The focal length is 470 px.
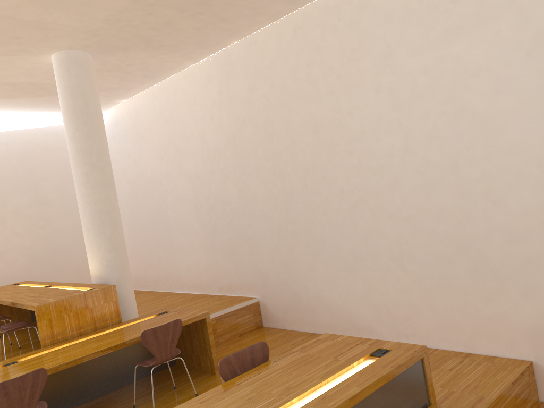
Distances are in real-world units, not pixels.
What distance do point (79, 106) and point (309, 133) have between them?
252cm

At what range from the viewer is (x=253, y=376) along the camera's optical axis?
8.63ft

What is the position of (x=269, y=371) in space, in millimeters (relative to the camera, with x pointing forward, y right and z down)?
(2677, -14, 949)

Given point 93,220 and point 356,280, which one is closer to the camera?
point 356,280

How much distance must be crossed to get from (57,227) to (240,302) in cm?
393

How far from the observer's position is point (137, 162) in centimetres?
775

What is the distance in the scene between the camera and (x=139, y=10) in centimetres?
442

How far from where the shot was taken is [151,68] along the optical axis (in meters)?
6.16

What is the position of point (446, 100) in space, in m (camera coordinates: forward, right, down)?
(3.82, 1.42, -0.84)

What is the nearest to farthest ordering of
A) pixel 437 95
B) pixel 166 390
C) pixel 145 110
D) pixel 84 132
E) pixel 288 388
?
pixel 288 388
pixel 437 95
pixel 166 390
pixel 84 132
pixel 145 110

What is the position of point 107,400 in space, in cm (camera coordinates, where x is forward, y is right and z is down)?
(433, -152, 181)

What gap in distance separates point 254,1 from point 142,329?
3237mm

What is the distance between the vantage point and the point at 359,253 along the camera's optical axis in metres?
4.68

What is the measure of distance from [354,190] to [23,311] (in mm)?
5344

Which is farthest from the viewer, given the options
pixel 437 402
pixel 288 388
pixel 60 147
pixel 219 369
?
pixel 60 147

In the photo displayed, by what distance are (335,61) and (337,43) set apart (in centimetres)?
16

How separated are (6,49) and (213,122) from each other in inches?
94.8

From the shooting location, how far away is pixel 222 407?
7.56ft

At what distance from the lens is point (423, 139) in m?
4.01

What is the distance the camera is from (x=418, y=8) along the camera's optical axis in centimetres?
389

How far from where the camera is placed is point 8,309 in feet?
22.4

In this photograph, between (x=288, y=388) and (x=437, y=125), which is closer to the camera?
(x=288, y=388)

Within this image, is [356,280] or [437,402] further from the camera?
[356,280]
